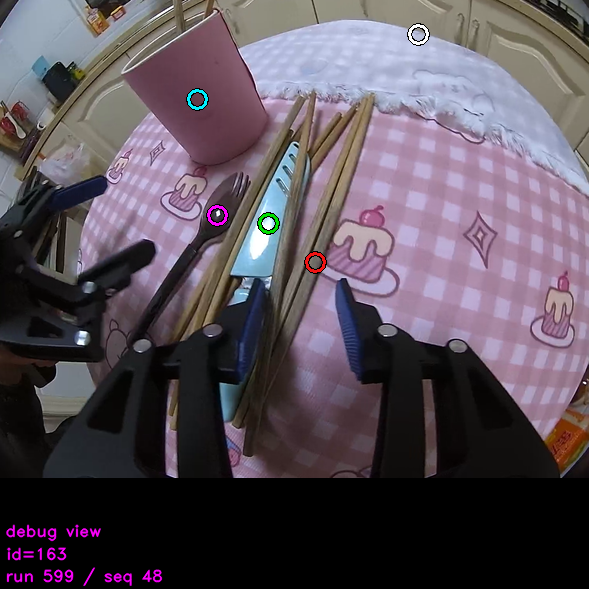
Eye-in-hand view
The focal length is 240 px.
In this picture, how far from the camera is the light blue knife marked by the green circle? about 5.7 inches
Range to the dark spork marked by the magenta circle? about 6.2 inches
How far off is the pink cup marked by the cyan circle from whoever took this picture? about 5.1 inches
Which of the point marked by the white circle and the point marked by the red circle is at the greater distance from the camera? the point marked by the white circle
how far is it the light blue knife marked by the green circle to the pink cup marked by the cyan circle about 3.8 inches
